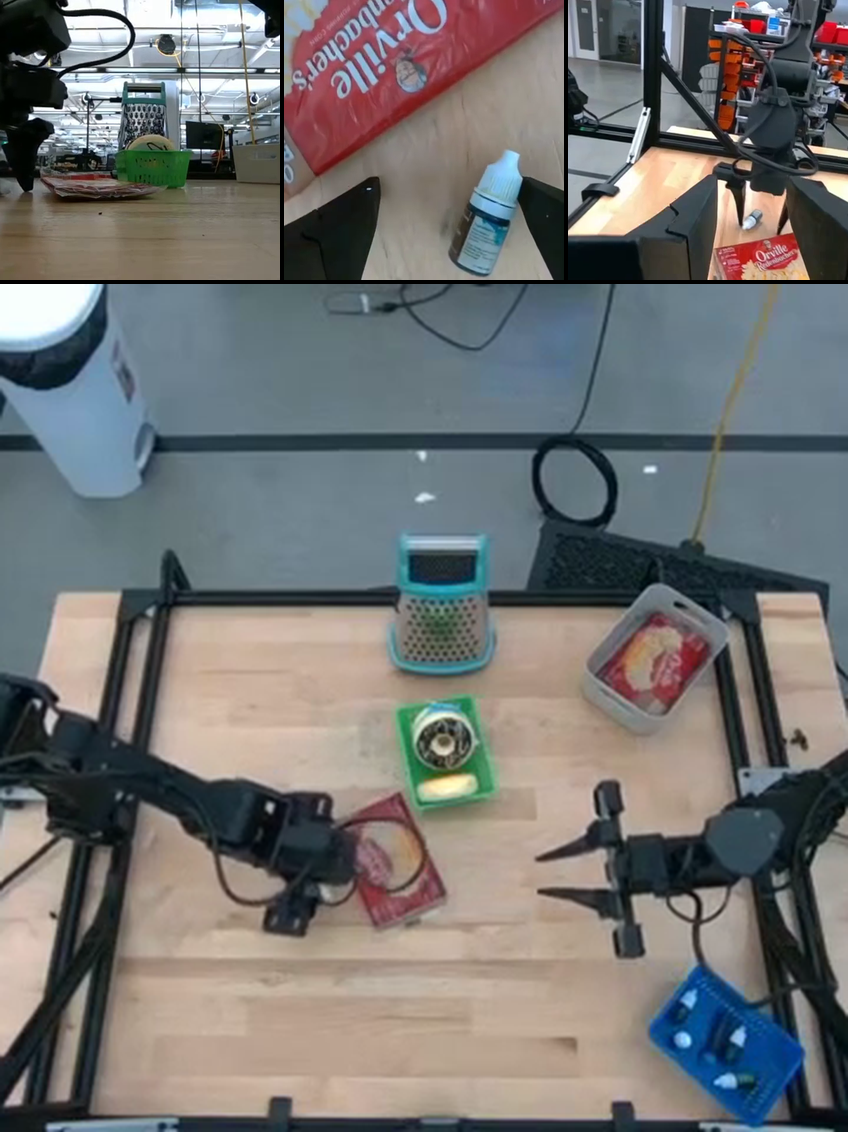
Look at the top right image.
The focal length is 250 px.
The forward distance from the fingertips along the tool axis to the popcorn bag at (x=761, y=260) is 17.0 centimeters.
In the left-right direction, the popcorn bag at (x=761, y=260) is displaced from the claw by 3.6 centimeters right.
